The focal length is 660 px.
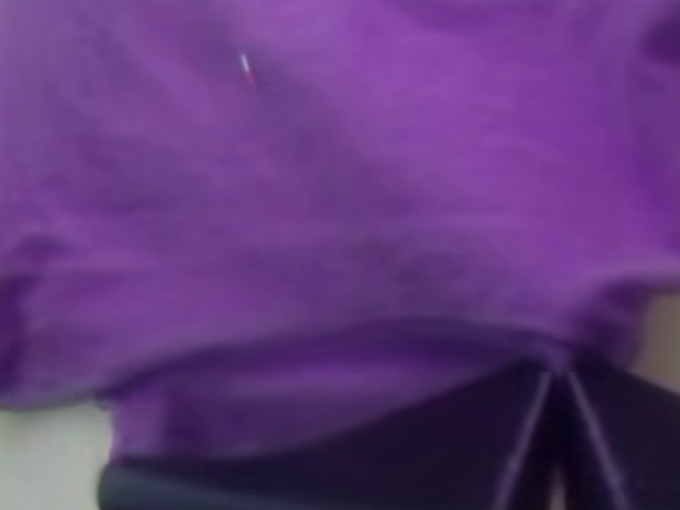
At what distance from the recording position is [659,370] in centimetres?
14.0

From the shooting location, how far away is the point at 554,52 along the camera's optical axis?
0.15m

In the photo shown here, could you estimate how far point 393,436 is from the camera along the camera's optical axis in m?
0.07

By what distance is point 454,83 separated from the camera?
167 mm

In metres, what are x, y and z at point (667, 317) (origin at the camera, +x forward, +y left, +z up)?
(0.139, -0.075, -0.016)

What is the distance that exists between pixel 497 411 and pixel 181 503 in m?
0.04

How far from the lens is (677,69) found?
0.13 meters

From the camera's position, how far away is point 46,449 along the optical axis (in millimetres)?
352

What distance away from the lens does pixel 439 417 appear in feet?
0.23

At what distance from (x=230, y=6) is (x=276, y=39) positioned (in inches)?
1.36

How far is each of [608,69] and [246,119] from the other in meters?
0.12

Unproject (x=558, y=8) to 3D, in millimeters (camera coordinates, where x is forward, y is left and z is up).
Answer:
(152, -53, 63)

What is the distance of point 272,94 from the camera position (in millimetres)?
211

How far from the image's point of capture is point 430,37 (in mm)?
175

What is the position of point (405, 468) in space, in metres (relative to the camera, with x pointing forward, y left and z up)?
(0.055, -0.005, -0.018)
